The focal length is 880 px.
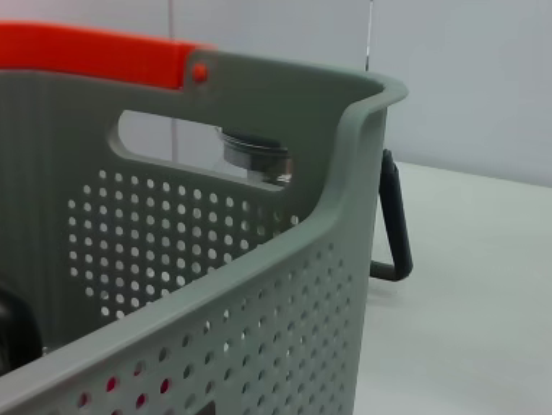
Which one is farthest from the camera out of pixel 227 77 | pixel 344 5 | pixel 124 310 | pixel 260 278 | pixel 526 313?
pixel 344 5

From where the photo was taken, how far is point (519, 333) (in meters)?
0.575

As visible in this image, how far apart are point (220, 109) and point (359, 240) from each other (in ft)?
0.392

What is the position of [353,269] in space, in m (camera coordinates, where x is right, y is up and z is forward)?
(0.031, -0.025, 0.355)

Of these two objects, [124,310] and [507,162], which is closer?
[124,310]

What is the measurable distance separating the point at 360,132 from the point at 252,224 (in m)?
0.140

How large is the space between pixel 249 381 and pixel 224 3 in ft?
1.478

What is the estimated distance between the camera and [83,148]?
482 millimetres

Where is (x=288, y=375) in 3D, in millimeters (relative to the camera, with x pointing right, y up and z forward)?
(4, -62, 321)

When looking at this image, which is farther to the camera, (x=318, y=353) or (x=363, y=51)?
(x=363, y=51)

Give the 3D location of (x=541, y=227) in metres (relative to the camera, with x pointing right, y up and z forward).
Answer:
(0.236, -0.018, 0.773)

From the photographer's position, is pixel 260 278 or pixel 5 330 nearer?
pixel 260 278

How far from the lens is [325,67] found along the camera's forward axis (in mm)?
397

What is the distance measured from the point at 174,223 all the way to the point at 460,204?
428 mm

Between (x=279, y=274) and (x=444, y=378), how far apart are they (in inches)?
10.17

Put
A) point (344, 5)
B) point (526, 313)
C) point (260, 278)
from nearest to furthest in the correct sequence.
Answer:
point (260, 278), point (526, 313), point (344, 5)

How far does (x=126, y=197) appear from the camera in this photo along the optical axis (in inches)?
18.83

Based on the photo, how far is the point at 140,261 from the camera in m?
0.483

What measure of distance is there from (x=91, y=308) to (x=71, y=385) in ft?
0.983

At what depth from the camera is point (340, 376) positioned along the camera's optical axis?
367mm

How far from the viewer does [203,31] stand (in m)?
0.666

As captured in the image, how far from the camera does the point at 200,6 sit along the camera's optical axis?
25.87 inches

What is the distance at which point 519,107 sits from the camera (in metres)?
0.902
